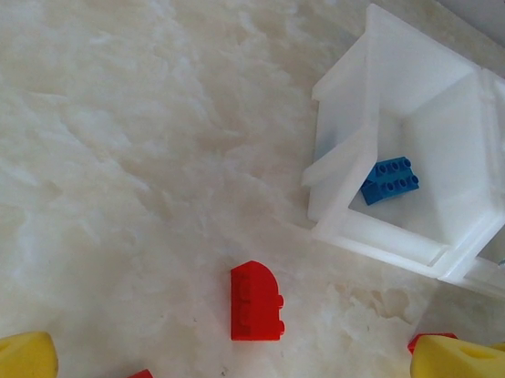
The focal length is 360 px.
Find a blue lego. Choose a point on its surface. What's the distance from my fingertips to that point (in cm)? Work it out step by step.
Where the fingertips would meet: at (234, 352), depth ≈ 9.4 cm
Blue lego: at (392, 178), depth ≈ 30.5 cm
Ahead = object depth − fingertip depth = 30.5 − 9.4 = 21.1 cm
Right of the fingertips ≈ 13.7 cm
Down from the fingertips ≈ -7.1 cm
Total distance = √(ahead² + right² + down²) = √(21.1² + 13.7² + (-7.1)²) = 26.1 cm
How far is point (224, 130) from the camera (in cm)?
28.2
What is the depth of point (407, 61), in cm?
30.1
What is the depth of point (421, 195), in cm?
31.3
